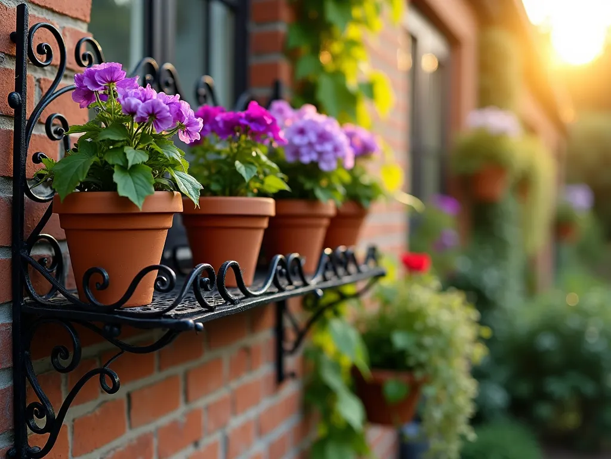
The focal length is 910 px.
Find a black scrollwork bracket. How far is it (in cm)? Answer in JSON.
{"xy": [319, 307], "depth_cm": 205.0}
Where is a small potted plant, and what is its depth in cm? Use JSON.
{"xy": [122, 180], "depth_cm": 113.7}
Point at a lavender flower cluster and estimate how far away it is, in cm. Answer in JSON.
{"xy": [136, 100], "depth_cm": 114.2}
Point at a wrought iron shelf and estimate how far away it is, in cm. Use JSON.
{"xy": [217, 297], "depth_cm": 130.9}
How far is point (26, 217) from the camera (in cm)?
125.1
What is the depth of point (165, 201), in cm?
119.4
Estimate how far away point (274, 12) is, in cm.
199.9
